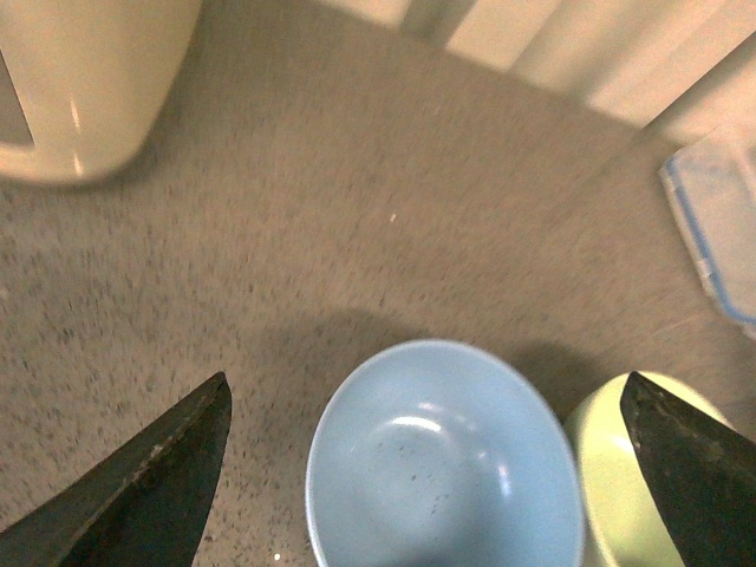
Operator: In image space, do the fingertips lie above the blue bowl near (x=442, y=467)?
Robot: yes
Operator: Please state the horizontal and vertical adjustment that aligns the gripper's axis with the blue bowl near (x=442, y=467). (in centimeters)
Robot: 2.4 cm right and 12.7 cm down
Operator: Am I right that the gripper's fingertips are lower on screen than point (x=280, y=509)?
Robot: no
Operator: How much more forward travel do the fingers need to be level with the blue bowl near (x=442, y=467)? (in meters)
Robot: 0.084 m
